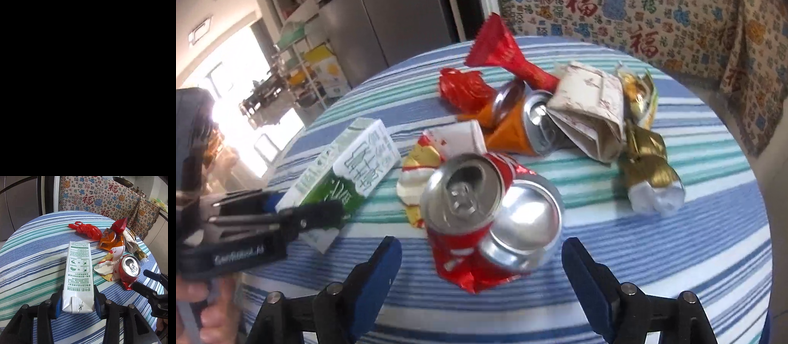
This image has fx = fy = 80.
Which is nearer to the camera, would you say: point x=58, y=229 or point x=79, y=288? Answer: point x=79, y=288
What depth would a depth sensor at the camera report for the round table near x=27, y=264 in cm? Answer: 15.1 centimetres
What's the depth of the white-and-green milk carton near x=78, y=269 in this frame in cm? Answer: 11.5 centimetres
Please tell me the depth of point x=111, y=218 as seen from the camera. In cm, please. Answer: 87.8 centimetres
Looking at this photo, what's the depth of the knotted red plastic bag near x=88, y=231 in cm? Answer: 22.6 centimetres
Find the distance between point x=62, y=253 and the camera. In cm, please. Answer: 18.7 centimetres
